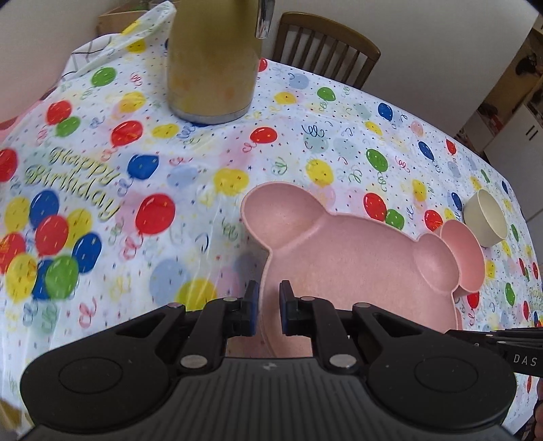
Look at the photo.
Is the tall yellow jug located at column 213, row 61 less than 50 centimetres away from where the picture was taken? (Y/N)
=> Y.
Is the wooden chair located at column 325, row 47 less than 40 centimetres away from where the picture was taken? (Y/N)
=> N.
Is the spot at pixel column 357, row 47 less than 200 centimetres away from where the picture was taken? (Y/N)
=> Y.
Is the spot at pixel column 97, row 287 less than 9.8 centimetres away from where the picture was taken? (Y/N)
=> N.
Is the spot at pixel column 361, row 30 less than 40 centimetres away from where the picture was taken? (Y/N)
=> N.
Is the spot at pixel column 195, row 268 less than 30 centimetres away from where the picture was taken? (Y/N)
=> Y.
